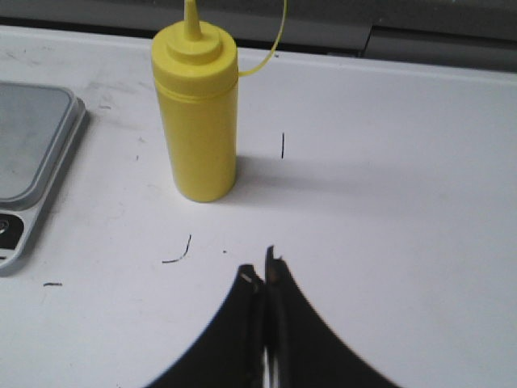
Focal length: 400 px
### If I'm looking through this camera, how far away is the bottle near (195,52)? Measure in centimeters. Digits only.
26.0

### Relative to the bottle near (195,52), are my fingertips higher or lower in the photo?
lower

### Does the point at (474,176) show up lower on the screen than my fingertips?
no

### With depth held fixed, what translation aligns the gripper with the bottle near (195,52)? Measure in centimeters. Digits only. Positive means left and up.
[4.4, 6.0]

